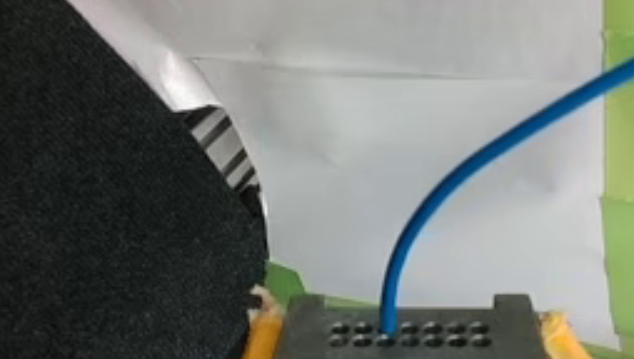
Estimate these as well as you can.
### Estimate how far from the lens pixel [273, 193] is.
Approximately 54.4 cm.

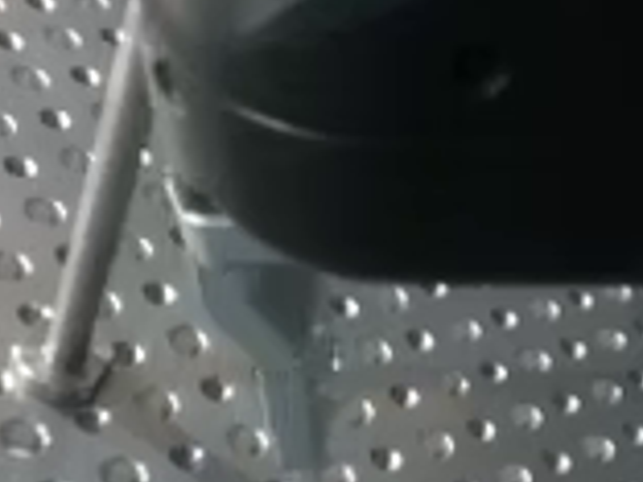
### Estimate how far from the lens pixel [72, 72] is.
Approximately 33.1 cm.

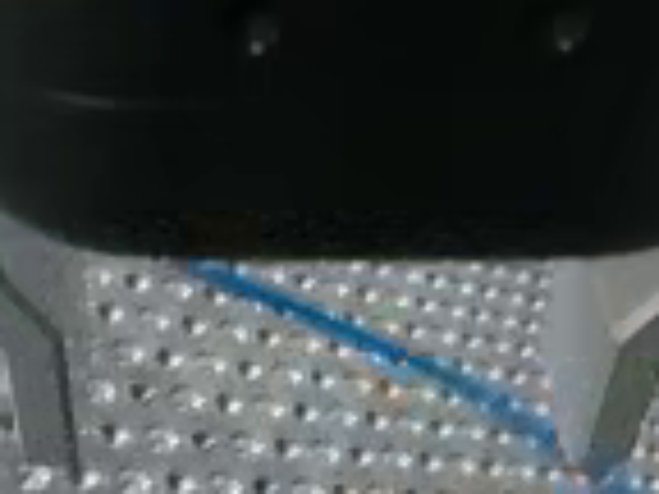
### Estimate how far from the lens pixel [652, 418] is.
Approximately 52.2 cm.

